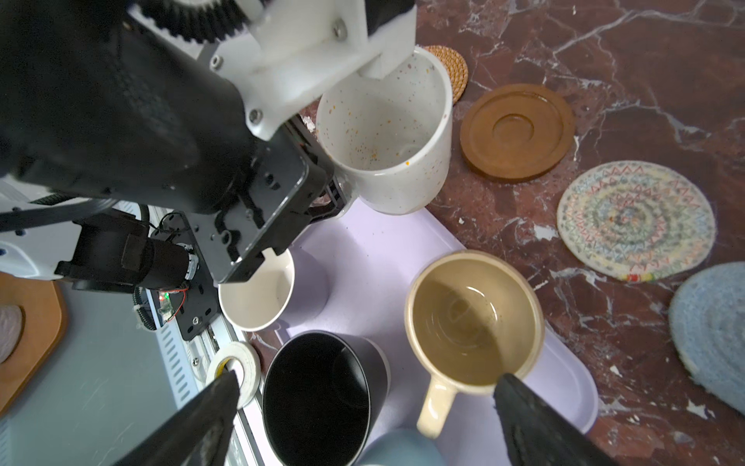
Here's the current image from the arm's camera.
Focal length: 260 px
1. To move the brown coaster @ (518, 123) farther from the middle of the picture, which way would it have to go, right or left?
Right
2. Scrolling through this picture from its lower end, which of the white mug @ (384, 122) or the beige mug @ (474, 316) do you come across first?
The beige mug
